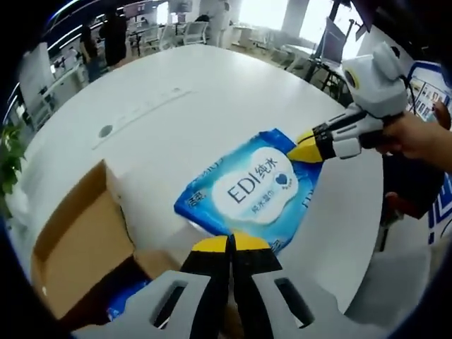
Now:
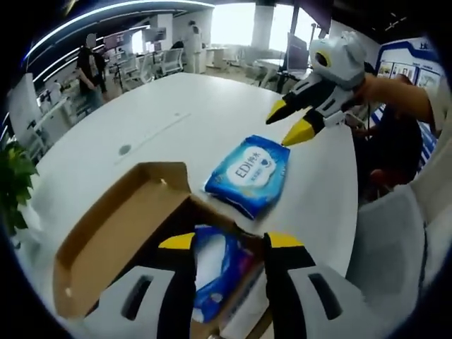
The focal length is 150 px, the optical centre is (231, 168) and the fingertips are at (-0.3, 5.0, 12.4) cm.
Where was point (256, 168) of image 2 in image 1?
[266, 188]
